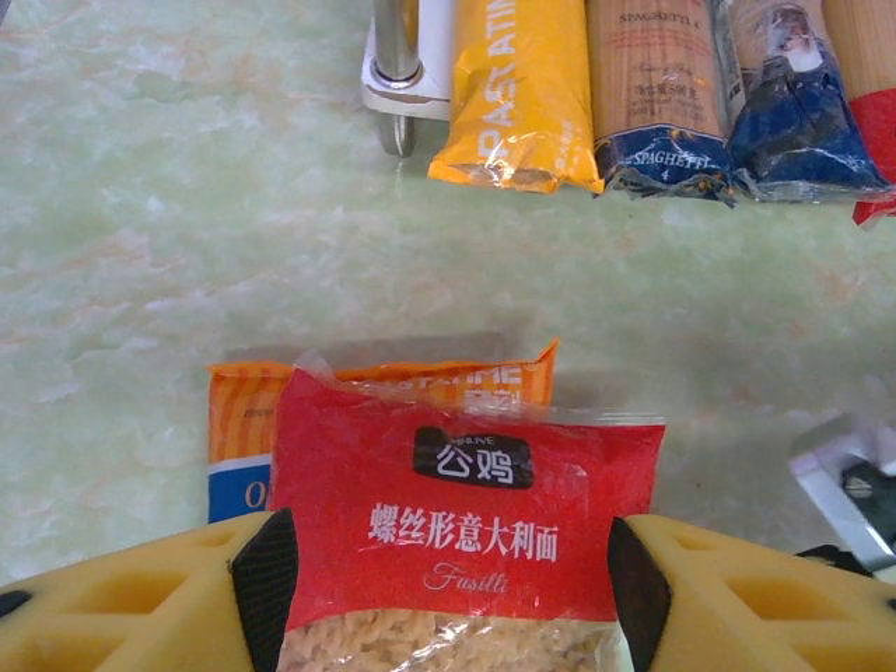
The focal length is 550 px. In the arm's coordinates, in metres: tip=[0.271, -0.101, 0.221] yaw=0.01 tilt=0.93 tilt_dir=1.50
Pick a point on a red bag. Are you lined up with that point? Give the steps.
Red bag: at (461, 518)
Going straight down, the gripper lands at: (420, 544)
Gap right in the picture: about 0.015 m
Gap up in the picture: about 0.010 m
Picture right, in the arm's axes = (cos(yaw), sin(yaw)) = (cos(0.01), sin(0.01)) = (1.000, 0.010)
Picture up, in the arm's axes = (-sin(yaw), cos(yaw)) = (-0.010, 1.000)
Move = gap right * picture right + gap up * picture up = 0.015 * (1.000, 0.010) + 0.010 * (-0.010, 1.000) = (0.015, 0.010) m
Goal = tip + move = (0.271, -0.101) + (0.015, 0.010) = (0.286, -0.091) m
Length of the move = sqrt(0.015^2 + 0.010^2) = 0.018 m
Lined up (within 0.02 m)? 0.018 < 0.02, so yes
